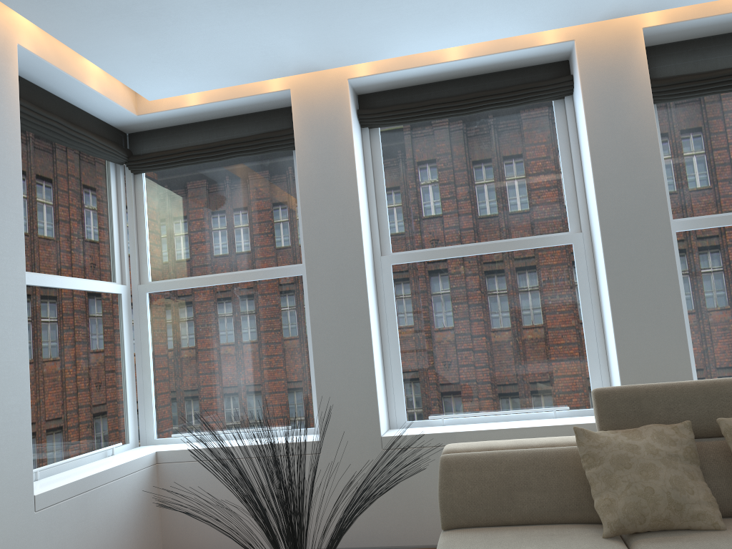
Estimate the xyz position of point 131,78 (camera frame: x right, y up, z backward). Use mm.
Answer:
(-1430, 1198, -3871)

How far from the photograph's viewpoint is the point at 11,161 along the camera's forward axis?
321 centimetres

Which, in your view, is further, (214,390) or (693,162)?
(214,390)

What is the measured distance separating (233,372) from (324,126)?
72.6 inches

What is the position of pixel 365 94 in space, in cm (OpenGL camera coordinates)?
(0, 127, -446)

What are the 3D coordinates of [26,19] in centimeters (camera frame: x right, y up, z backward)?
(-184, 138, -344)

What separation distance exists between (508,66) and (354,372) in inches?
88.8

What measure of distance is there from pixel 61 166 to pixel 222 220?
1.12 metres

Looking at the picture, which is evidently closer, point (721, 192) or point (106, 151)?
point (721, 192)

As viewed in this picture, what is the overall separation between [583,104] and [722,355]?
177 centimetres

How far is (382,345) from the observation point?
433 cm

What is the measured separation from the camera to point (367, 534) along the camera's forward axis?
154 inches

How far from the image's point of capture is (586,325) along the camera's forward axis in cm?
408

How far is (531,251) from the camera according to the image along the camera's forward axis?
13.8 feet

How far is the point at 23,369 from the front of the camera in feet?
10.3

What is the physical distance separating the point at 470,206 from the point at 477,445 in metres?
1.76

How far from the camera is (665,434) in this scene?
2.82m

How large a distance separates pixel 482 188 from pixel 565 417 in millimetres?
1600

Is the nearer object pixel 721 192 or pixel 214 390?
pixel 721 192

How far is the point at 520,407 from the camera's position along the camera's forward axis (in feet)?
13.5

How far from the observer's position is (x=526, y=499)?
2869 mm
